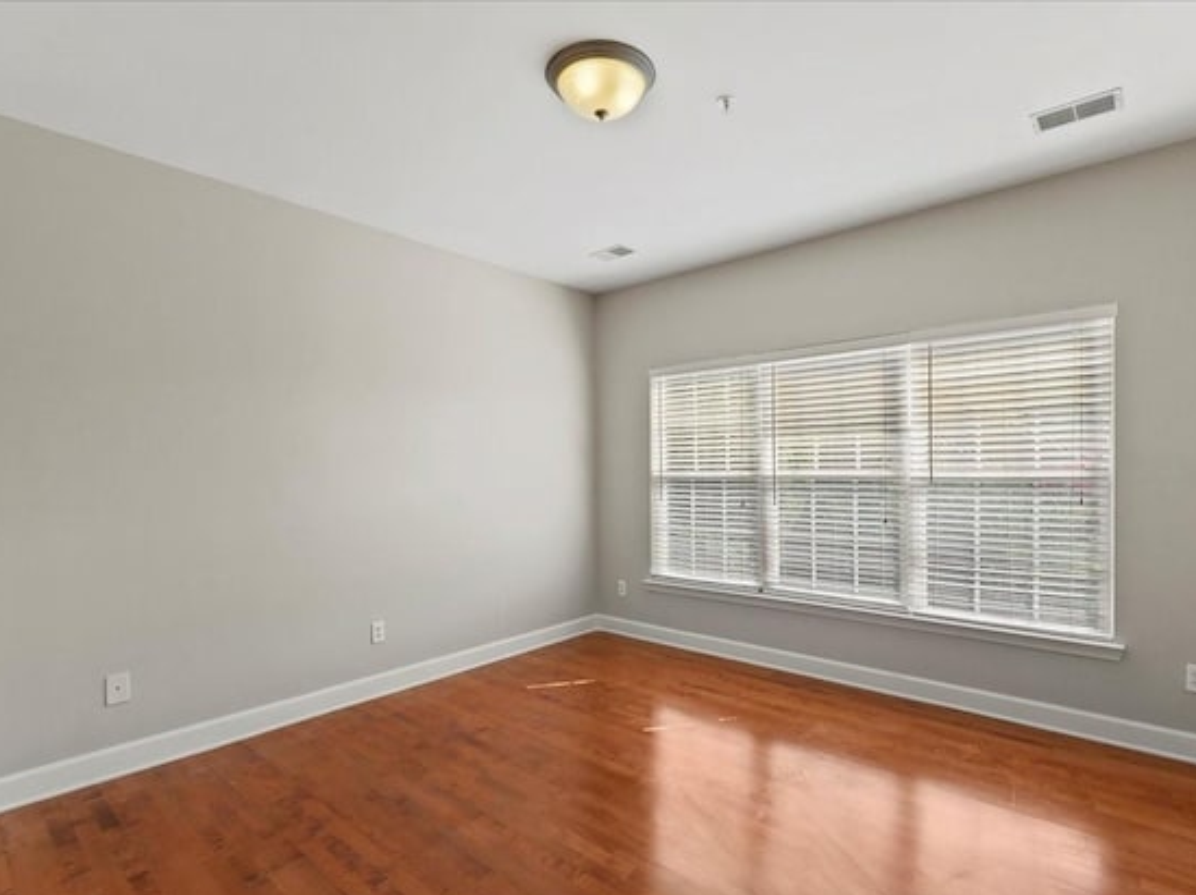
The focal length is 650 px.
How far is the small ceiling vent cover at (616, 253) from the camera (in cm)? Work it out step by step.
Edge pixels: (592, 255), (635, 251)
True span ≈ 27.8 cm
Span in the image = √((635 − 592)² + (255 − 251)²) = 43 px
Depth = focal length × true span ÷ span in the image = 650 × 27.8 ÷ 43 = 420.2 cm
